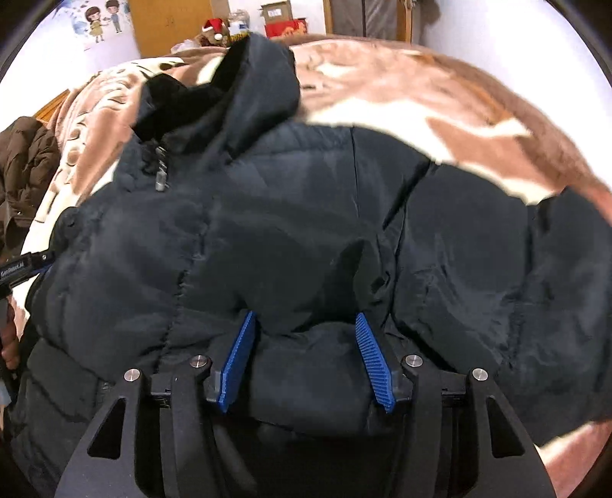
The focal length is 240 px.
the depth at the spot at column 119, row 372? It's 3.9 inches away.
What's the depth of the spot at column 313, row 452 in this frame? The camera is 2.9 inches from the spot at column 313, row 452.
Report the point-to-point distance between the spot at column 111, row 172 and the spot at column 421, row 349. I get 19.7 inches.
